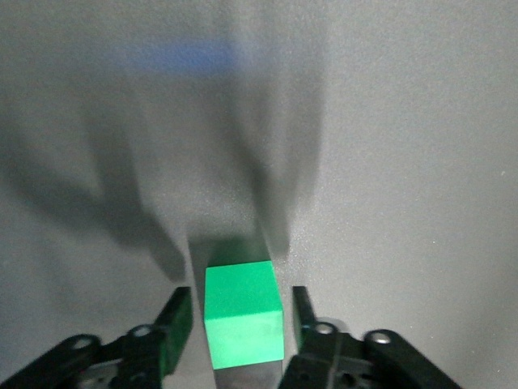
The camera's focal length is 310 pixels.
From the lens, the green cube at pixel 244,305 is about 5.2 inches away.
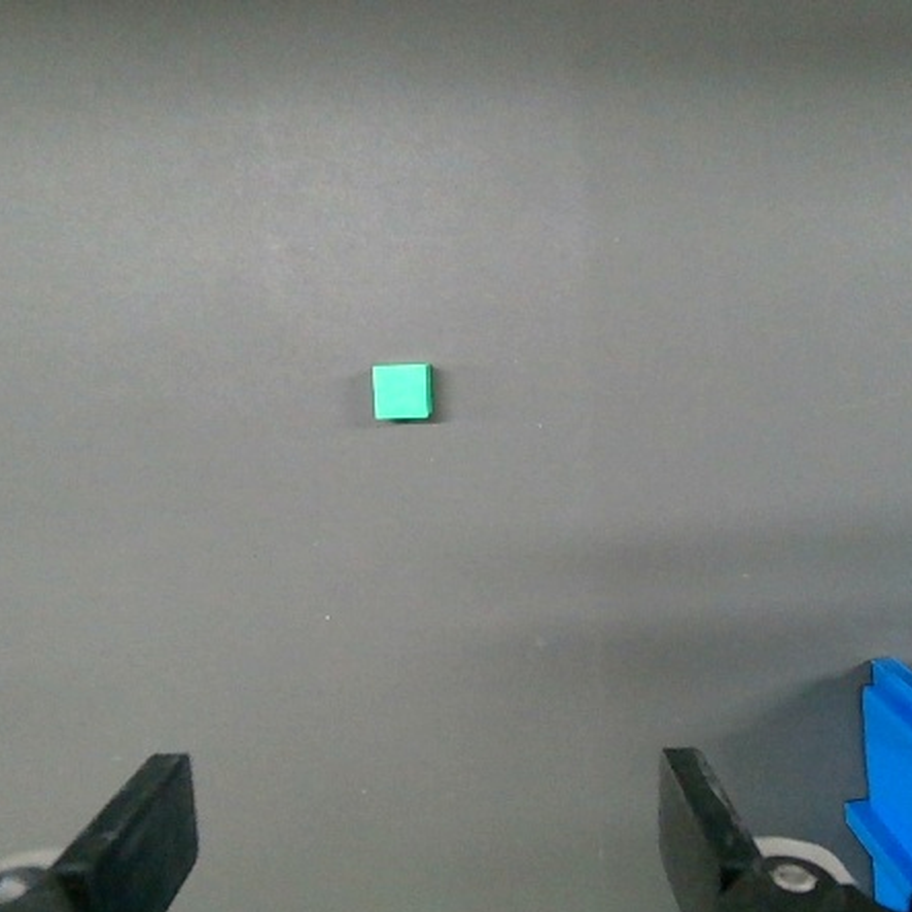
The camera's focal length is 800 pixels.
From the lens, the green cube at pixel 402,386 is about 20.8 inches away.
